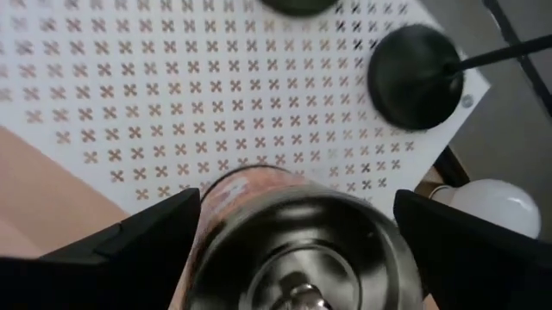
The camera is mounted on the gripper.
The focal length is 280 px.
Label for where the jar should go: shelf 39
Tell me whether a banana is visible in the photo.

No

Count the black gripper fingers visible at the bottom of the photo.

Two

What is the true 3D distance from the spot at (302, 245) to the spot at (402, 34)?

The spot at (302, 245) and the spot at (402, 34) sit about 14.8 cm from each other.

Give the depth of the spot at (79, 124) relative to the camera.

From where the picture was taken, the spot at (79, 124) is about 14.5 cm away.

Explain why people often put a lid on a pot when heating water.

A lid traps heat and steam, so the water boils sooner.

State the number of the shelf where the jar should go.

39

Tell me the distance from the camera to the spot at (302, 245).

The spot at (302, 245) has a depth from the camera of 8.6 cm.

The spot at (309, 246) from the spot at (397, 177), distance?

Taking depth into account, the spot at (309, 246) and the spot at (397, 177) are 12.6 cm apart.

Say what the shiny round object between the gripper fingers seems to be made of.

Shiny metal

